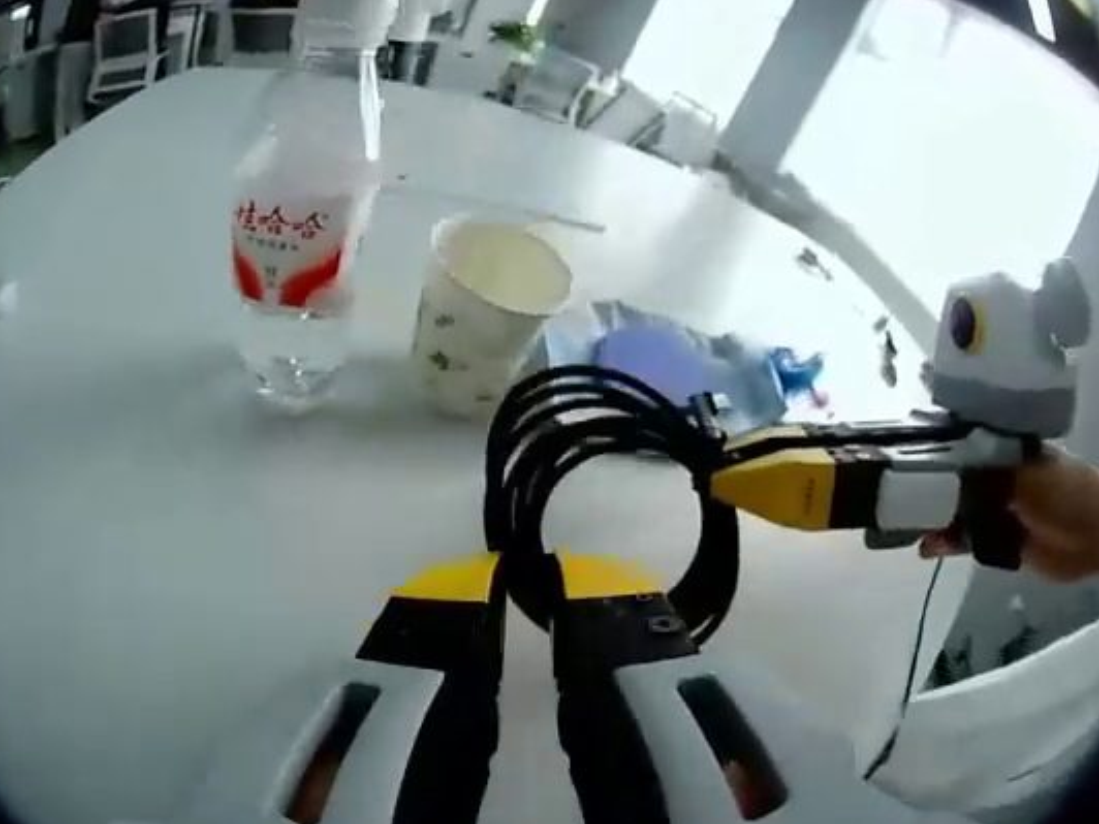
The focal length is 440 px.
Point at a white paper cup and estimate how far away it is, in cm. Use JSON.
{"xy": [496, 281], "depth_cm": 22.0}
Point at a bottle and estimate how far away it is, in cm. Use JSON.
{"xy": [308, 174], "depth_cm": 11.7}
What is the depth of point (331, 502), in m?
0.168
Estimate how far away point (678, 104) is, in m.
1.812
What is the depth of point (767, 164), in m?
2.235
